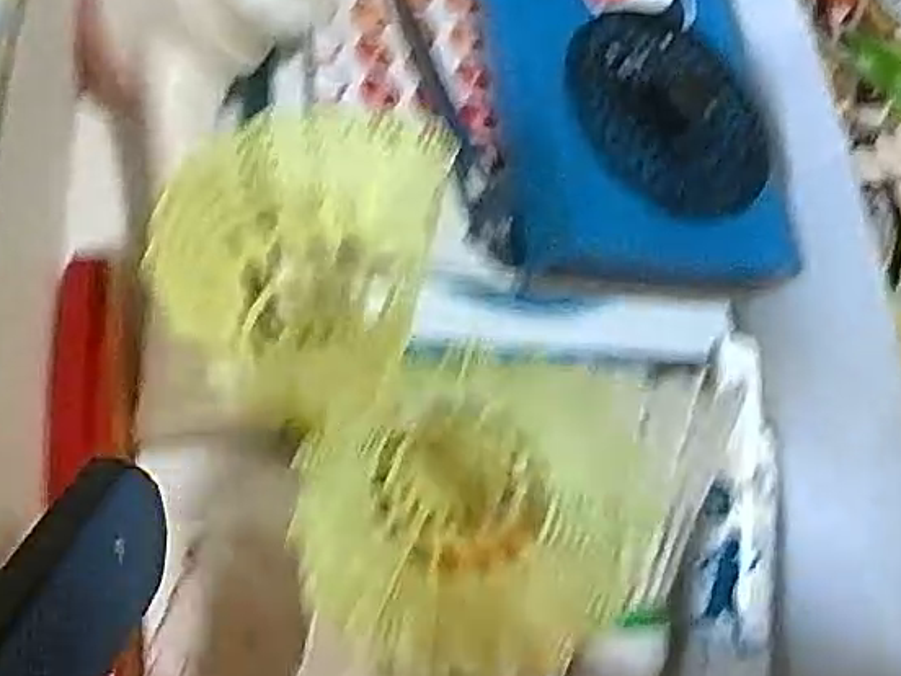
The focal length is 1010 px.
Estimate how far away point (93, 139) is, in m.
0.233
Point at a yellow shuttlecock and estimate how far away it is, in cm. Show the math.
Location: (288, 237)
Endpoints: (149, 227), (419, 285)
Size in the image = √((419 - 149)² + (285 - 227)²) = 276 px
Real size ≈ 5.3 cm
Depth = focal length × real size / size in the image = 1010 × 5.3 / 276 = 19.4 cm
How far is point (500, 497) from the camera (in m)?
0.193
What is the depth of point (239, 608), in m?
0.169
